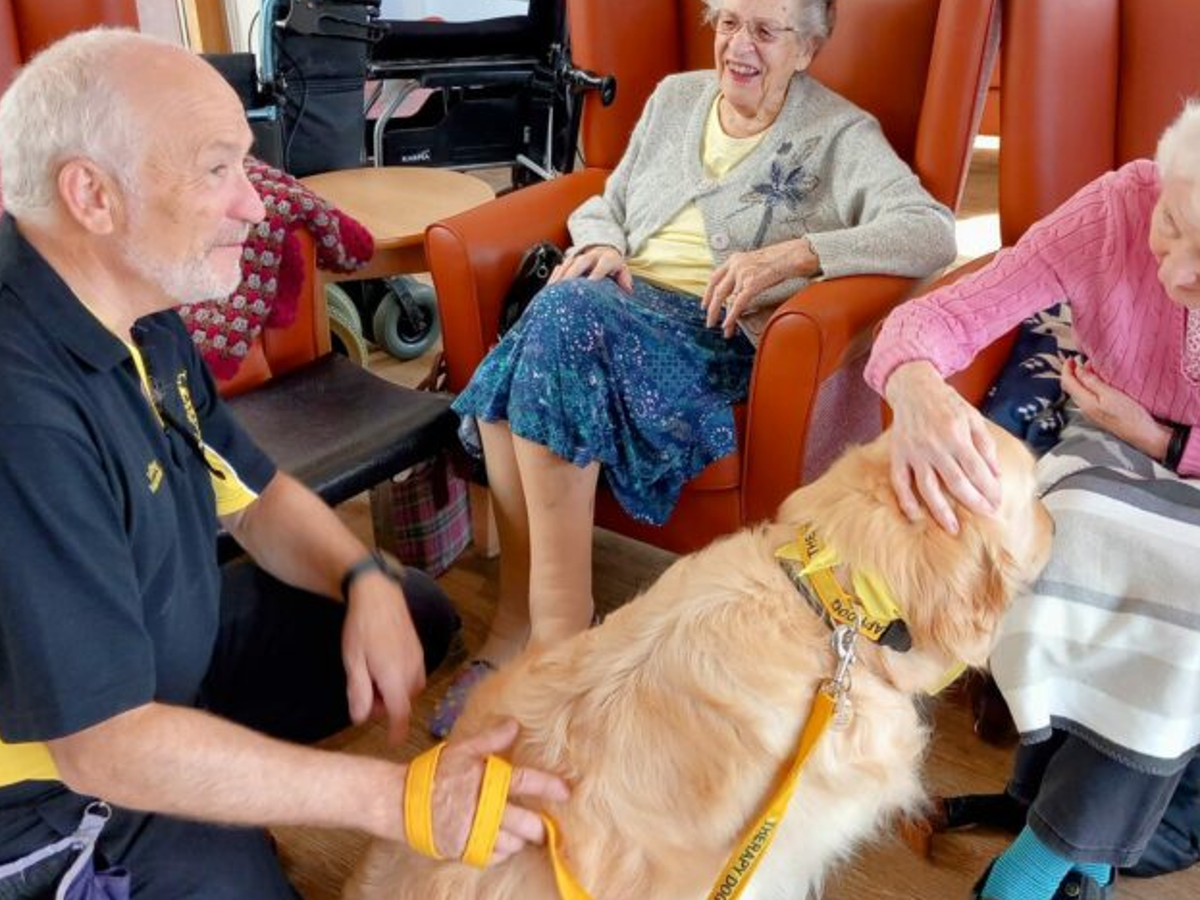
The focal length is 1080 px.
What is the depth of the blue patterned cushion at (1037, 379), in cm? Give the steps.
Opposite edges: (1068, 305), (1008, 431)
Physical span ≈ 21.9 cm
Apparent span = √((1068 - 1008)² + (431 - 305)²) = 140 px
Depth = focal length · physical span / apparent span = 1080 · 21.9 / 140 = 168.9 cm
